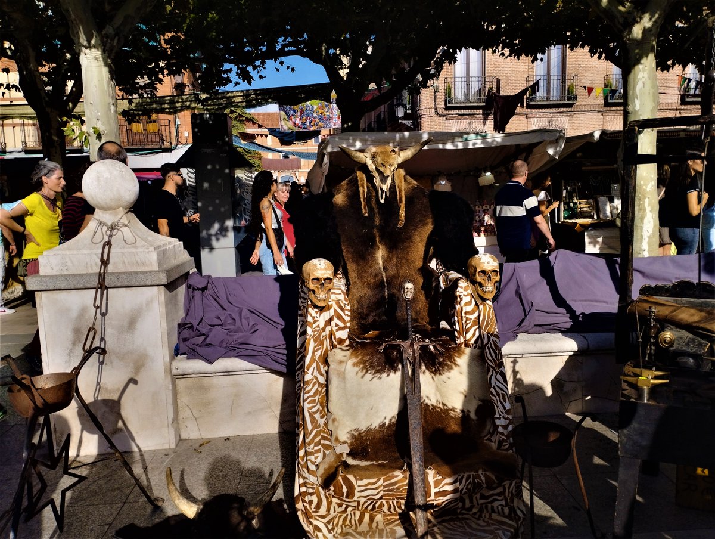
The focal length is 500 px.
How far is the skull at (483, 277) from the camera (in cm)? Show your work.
Endpoints: (483, 253), (489, 301)
Actual size ≈ 28.3 cm
Size in pixels = √((489 - 483)² + (301 - 253)²) = 48 px
Distance from the camera = focal length · actual size / size in pixels = 500 · 28.3 / 48 = 294.8 cm
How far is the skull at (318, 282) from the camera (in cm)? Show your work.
Endpoints: (319, 258), (319, 307)
Actual size ≈ 28.4 cm
Size in pixels = 307 - 258 = 49 px
Distance from the camera = focal length · actual size / size in pixels = 500 · 28.4 / 49 = 289.8 cm
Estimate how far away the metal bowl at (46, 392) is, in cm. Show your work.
Endpoints: (8, 399), (76, 385)
Actual size ≈ 32.6 cm
Size in pixels = √((76 - 8)² + (399 - 385)²) = 69 px
Distance from the camera = focal length · actual size / size in pixels = 500 · 32.6 / 69 = 236.2 cm
